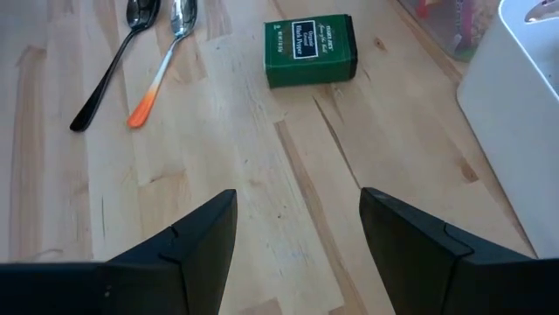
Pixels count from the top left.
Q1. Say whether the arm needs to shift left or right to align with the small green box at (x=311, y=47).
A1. That's right.

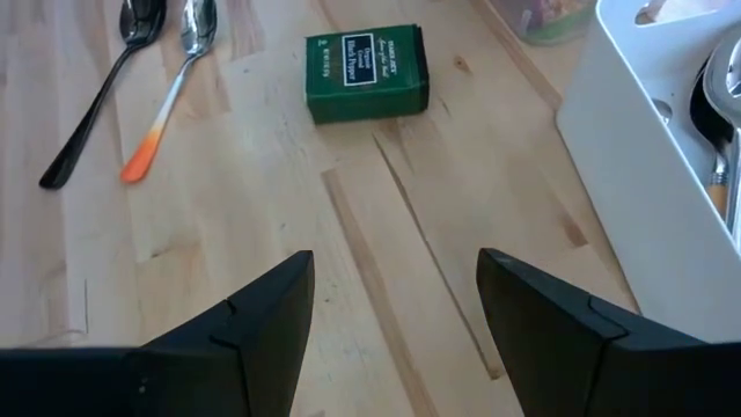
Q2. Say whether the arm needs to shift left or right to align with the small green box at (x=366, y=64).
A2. That's left.

